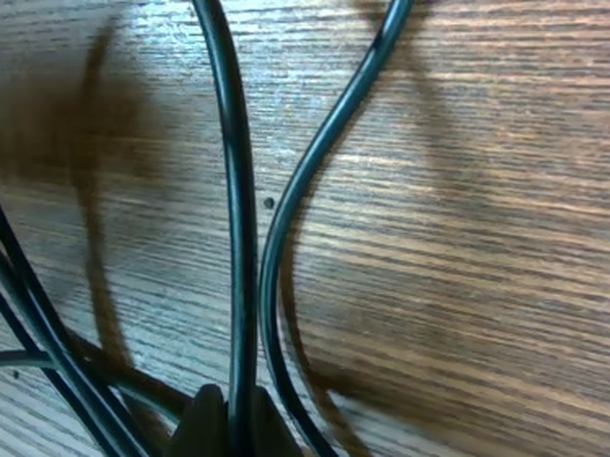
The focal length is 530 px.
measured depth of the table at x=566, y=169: 8 cm
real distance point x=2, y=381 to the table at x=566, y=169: 16 cm
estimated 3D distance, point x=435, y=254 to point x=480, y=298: 1 cm
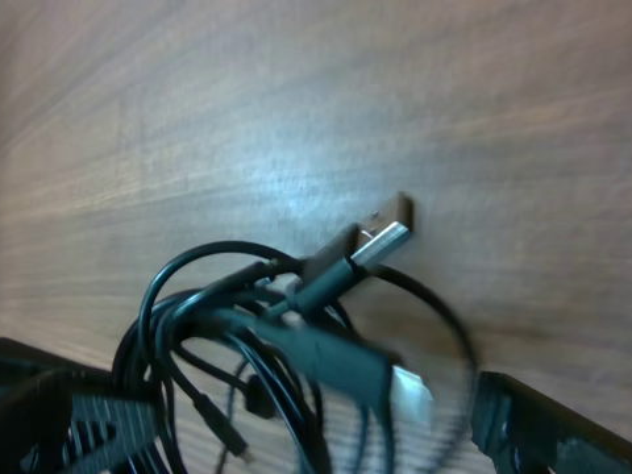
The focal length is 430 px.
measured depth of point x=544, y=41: 18 cm
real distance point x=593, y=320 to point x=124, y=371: 18 cm
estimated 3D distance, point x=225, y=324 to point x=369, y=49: 16 cm
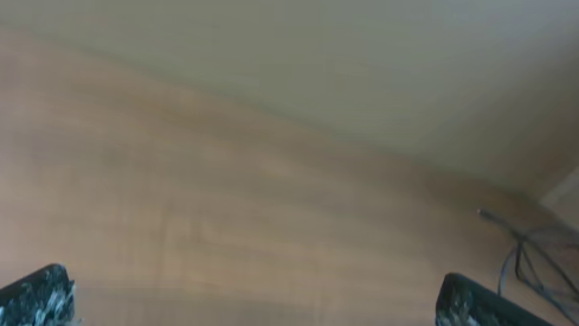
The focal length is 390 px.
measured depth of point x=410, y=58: 69 cm
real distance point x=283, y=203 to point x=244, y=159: 9 cm
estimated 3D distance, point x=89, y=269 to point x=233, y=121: 35 cm
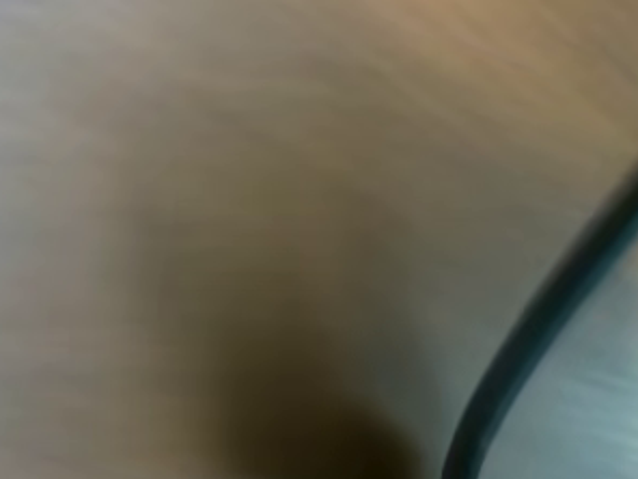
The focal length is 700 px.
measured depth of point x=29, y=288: 8 cm
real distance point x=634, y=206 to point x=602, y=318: 2 cm
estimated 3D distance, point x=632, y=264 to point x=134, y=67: 7 cm
